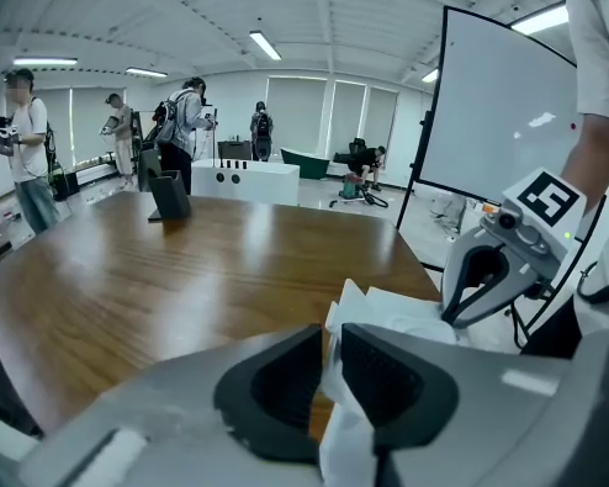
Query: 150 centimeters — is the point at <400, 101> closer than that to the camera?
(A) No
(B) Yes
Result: A
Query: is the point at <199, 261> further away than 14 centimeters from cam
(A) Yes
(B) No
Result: A
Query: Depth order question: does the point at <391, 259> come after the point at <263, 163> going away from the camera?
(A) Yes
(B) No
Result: B
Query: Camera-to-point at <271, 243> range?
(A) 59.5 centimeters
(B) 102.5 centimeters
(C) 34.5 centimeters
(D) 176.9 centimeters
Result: C
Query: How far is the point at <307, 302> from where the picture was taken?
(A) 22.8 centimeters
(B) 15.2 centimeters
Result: A
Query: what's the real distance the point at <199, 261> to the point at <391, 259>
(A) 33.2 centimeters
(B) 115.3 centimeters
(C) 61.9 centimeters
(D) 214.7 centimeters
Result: A
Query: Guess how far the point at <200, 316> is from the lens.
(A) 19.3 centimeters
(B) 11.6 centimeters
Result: A
